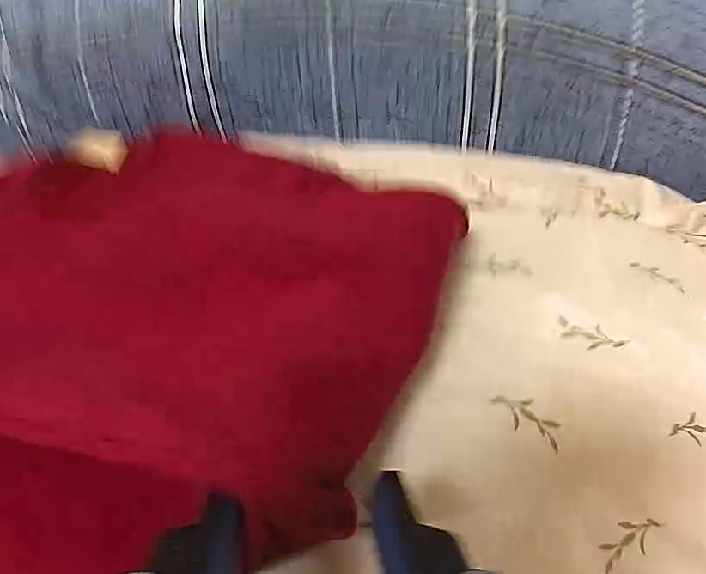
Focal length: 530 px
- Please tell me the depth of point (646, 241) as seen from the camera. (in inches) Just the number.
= 8.5
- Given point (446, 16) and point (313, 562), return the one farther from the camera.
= point (446, 16)
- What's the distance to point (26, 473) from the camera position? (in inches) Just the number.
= 5.5
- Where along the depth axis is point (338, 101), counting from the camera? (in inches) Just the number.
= 10.6
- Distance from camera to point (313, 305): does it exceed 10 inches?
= no
